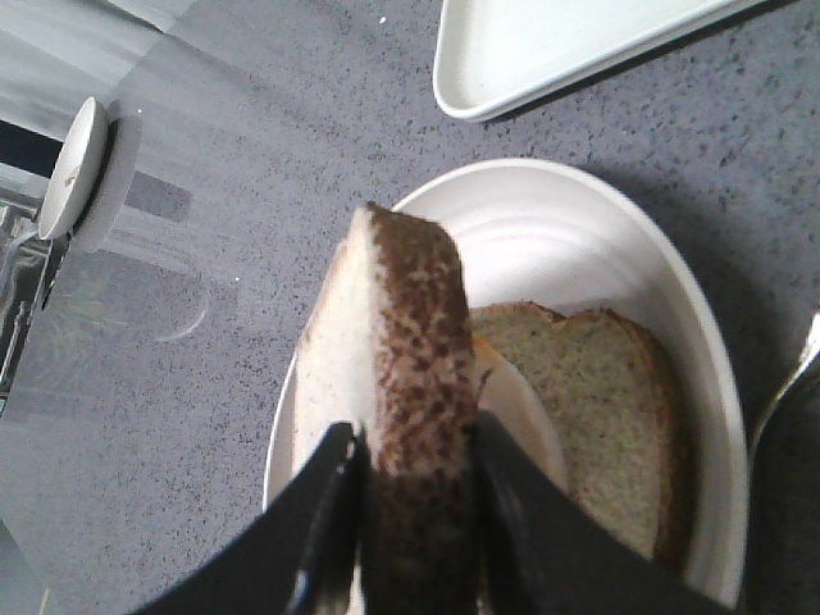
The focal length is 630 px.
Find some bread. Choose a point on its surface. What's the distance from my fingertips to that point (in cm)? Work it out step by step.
Where the fingertips would meet: pixel (422, 465), depth ≈ 11.7 cm
Bread: pixel (598, 372), depth ≈ 15.8 cm
Ahead = object depth - fingertip depth = 15.8 - 11.7 = 4.1 cm
Right of the fingertips ≈ 4.5 cm
Down from the fingertips ≈ -1.2 cm
Total distance = sqrt(ahead^2 + right^2 + down^2) = sqrt(4.1^2 + 4.5^2 + (-1.2)^2) = 6.2 cm
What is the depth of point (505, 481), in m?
0.088
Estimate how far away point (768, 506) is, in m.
0.137
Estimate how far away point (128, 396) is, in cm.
48.3
